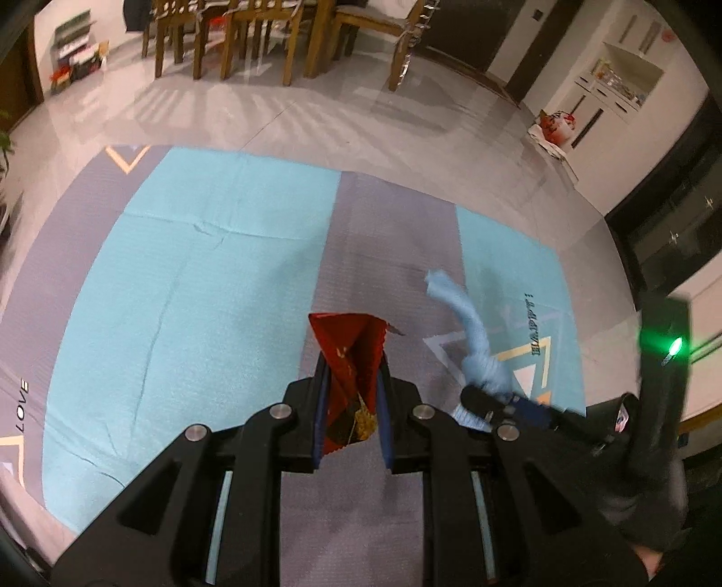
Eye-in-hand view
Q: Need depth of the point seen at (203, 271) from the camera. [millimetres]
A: 210
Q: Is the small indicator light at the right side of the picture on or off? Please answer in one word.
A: On
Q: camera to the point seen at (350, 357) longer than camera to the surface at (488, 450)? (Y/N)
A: Y
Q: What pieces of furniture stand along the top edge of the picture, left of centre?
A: Wooden chairs
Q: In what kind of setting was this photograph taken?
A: Inside a home
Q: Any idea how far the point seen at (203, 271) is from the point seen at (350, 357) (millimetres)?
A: 167
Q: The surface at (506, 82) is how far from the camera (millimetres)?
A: 2662
